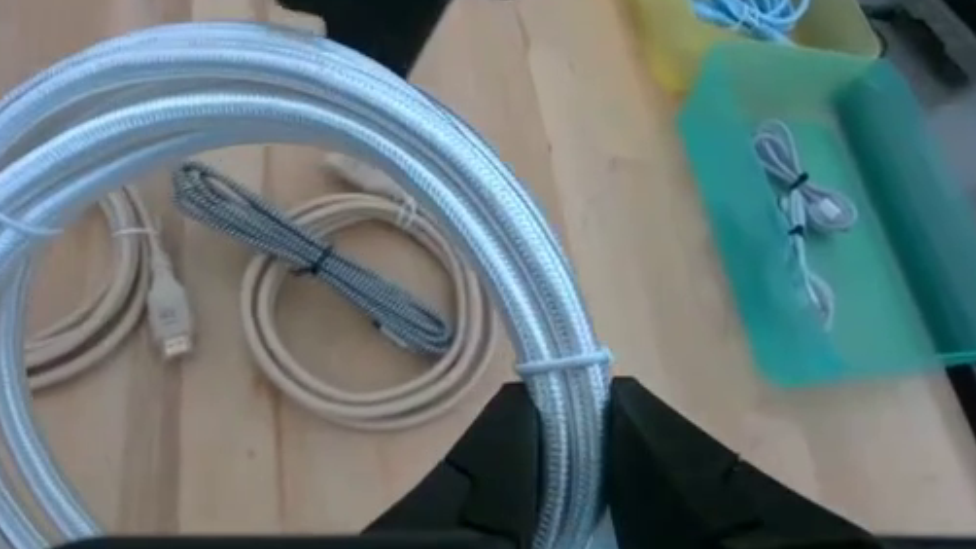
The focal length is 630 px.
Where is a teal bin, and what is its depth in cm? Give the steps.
Location: (930, 316)
Endpoints: (790, 47), (901, 372)
Size in pixels = sqrt((901 - 790)**2 + (372 - 47)**2) = 343 px
Actual size ~ 26.0 cm
Depth = focal length * actual size / size in pixels = 630 * 26.0 / 343 = 47.8 cm
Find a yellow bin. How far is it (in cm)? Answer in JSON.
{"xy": [835, 30], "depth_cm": 55.3}
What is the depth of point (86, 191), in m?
0.106
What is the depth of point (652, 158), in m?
0.482
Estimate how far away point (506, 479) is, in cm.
6.9
